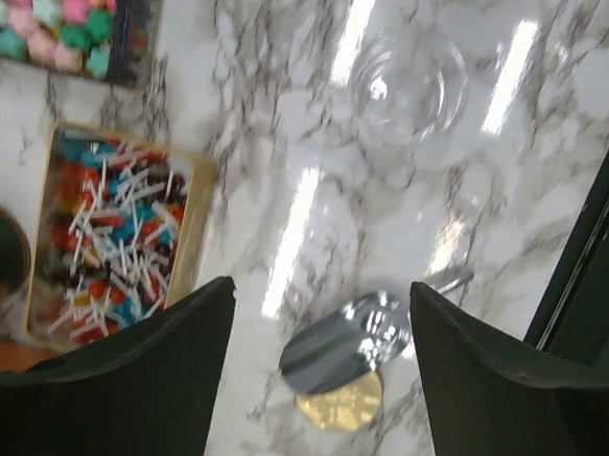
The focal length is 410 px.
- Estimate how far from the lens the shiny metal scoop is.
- 36.4cm
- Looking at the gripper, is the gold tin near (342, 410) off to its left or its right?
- right
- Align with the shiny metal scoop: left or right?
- right
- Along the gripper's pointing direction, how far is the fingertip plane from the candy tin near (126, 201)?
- 16.3cm
